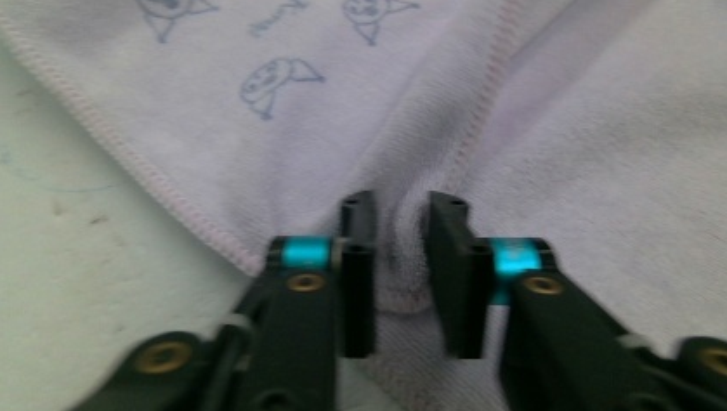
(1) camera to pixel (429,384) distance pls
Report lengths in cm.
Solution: Depth: 8.4 cm.
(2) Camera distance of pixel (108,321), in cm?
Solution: Maybe 10.5 cm.
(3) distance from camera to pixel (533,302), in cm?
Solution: It's about 6.5 cm away.
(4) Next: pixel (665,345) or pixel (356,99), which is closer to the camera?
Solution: Pixel (665,345) is the nearer one.
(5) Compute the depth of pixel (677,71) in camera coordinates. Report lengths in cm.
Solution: Pixel (677,71) sits about 14.2 cm away.
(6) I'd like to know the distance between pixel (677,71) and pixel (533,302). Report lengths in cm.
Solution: Somewhere around 13.6 cm.
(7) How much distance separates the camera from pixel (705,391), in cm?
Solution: Roughly 5.2 cm from the viewpoint.
